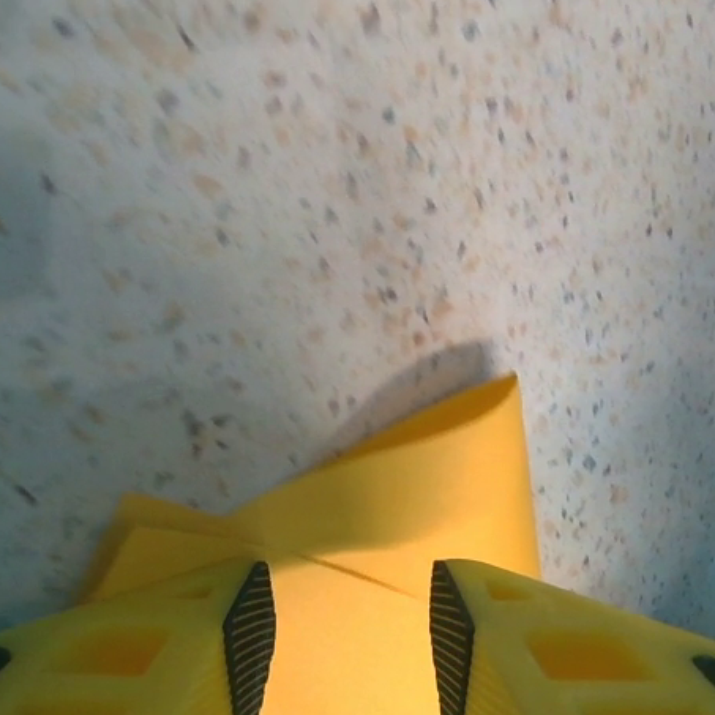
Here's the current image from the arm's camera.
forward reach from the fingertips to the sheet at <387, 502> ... 0.015 metres.
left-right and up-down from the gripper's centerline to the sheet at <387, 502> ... Right 0.007 metres and up 0.004 metres.
